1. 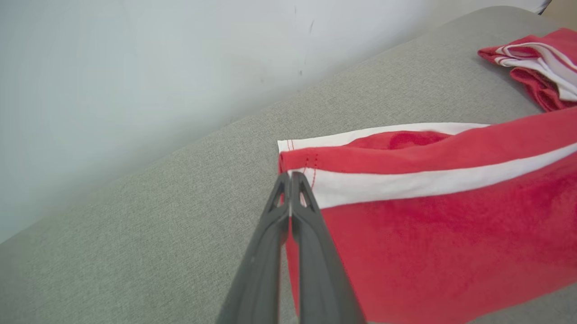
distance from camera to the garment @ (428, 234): 18 cm
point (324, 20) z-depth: 39 cm
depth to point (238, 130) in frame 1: 28 cm
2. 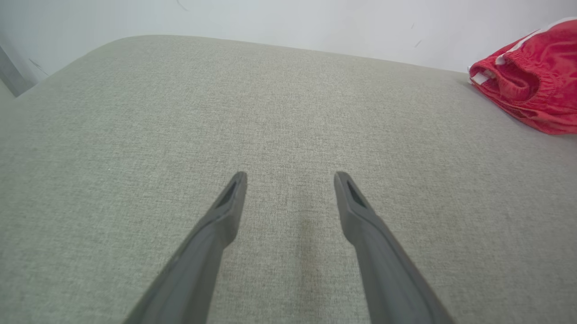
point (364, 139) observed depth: 19 cm
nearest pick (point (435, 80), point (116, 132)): point (116, 132)
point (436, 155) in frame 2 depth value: 19 cm
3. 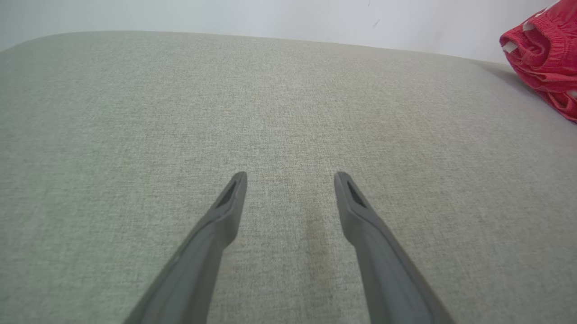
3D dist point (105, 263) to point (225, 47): 25 cm
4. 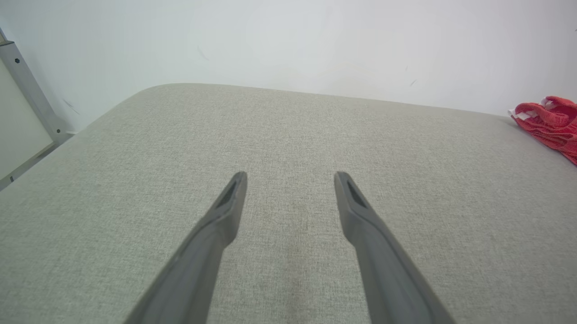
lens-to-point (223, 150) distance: 25 cm
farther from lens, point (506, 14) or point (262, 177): point (506, 14)
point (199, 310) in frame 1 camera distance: 17 cm
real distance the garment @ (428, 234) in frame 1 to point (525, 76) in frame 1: 27 cm
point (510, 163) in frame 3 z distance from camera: 17 cm
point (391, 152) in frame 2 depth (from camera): 18 cm
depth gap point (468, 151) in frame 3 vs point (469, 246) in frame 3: 5 cm
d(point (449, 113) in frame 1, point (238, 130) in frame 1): 25 cm
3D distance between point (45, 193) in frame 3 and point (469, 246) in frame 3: 25 cm
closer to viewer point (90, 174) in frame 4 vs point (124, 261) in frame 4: point (124, 261) in frame 4
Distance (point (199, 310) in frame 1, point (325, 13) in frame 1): 45 cm
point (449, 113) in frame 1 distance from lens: 25 cm
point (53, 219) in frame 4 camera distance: 18 cm
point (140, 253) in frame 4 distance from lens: 16 cm
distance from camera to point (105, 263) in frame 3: 10 cm
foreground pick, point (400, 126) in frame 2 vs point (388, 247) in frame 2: point (388, 247) in frame 2
